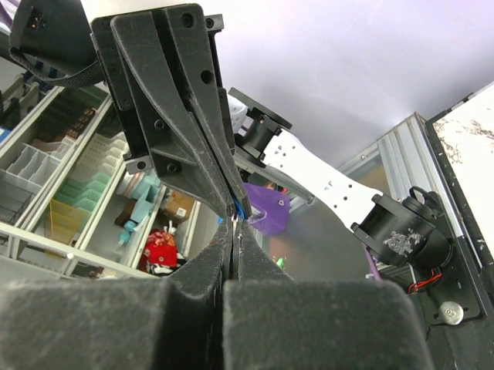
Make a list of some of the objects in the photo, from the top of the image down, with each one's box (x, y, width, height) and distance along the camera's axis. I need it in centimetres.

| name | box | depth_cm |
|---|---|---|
| clear plastic bin | [5, 144, 55, 49] | 190.1 |
| purple plastic bin | [244, 183, 45, 53] | 81.8 |
| yellow plastic bin | [45, 200, 45, 45] | 181.4 |
| red cloth bag | [139, 230, 39, 42] | 195.7 |

